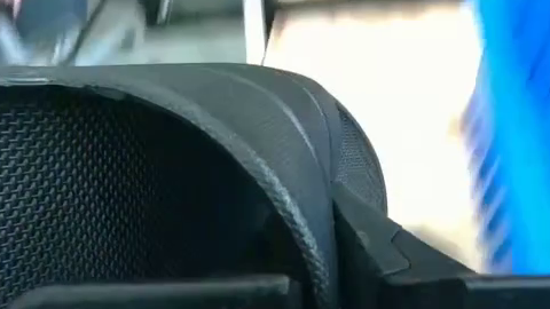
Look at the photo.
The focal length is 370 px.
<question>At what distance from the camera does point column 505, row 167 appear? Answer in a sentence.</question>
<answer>From the lens, point column 505, row 167 is about 254 millimetres away.</answer>
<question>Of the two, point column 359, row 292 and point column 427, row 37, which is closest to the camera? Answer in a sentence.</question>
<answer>Looking at point column 359, row 292 and point column 427, row 37, the camera sits closer to point column 359, row 292.</answer>
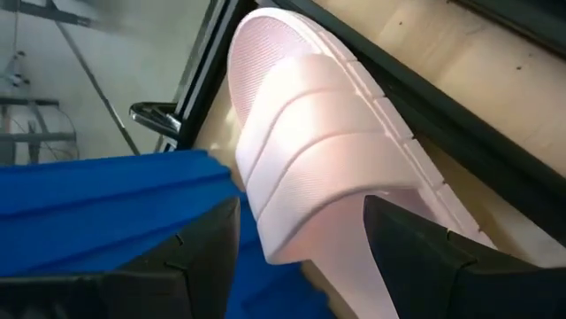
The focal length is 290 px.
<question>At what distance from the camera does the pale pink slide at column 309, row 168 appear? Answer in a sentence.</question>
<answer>From the lens, the pale pink slide at column 309, row 168 is about 118 millimetres away.</answer>
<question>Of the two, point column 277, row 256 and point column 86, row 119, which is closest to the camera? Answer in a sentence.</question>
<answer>Looking at point column 277, row 256 and point column 86, row 119, the camera sits closer to point column 277, row 256.</answer>
